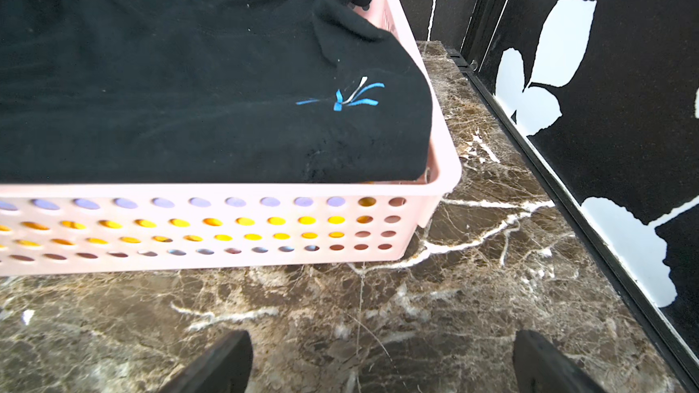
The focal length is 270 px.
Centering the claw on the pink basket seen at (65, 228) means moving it 14.3 cm to the left and 1.7 cm up.
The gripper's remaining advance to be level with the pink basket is 3.8 cm.
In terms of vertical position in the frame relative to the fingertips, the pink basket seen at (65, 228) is further up.
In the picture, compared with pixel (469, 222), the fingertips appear lower.
